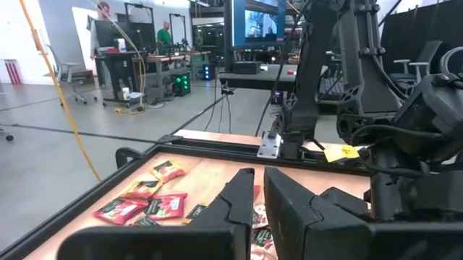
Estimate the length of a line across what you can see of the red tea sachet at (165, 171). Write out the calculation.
True size: about 5.6 cm
Edges: (155, 176), (178, 166)
Apparent size = sqrt((178 - 155)^2 + (176 - 166)^2) = 25 px
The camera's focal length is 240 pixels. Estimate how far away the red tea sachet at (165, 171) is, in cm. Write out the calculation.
Depth = focal length * true size / apparent size = 240 * 5.6 / 25 = 53.8 cm
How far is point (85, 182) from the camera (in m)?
2.000
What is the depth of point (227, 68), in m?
1.131
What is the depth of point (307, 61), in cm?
46.6
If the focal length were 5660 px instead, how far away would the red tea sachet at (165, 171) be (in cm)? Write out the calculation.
Depth = focal length * true size / apparent size = 5660 * 5.6 / 25 = 1267.8 cm
